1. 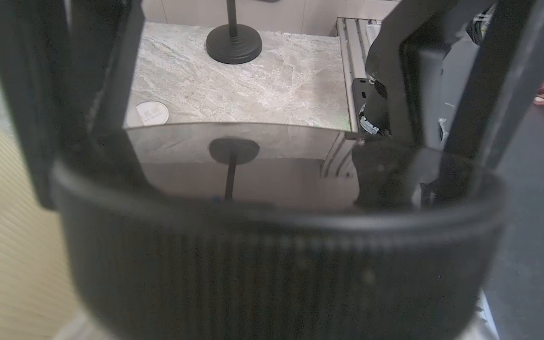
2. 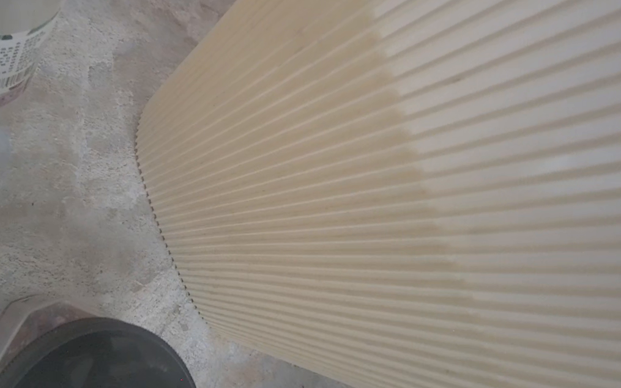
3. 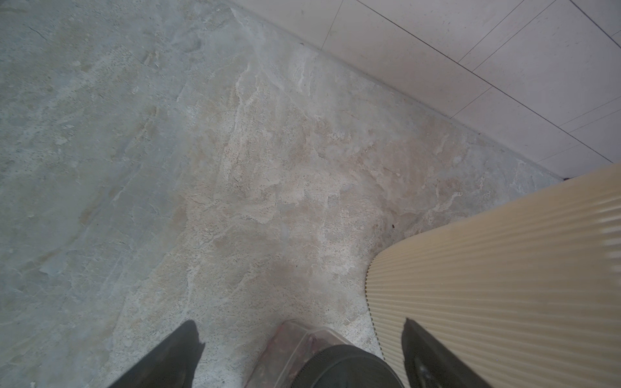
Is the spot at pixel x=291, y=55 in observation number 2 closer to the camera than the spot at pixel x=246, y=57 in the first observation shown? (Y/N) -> Y
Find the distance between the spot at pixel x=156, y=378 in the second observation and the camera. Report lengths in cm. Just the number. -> 14.4
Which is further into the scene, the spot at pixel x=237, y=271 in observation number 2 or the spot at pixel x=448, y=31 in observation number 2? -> spot at pixel x=237, y=271 in observation number 2
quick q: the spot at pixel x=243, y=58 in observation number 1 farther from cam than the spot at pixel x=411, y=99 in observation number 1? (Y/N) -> Y
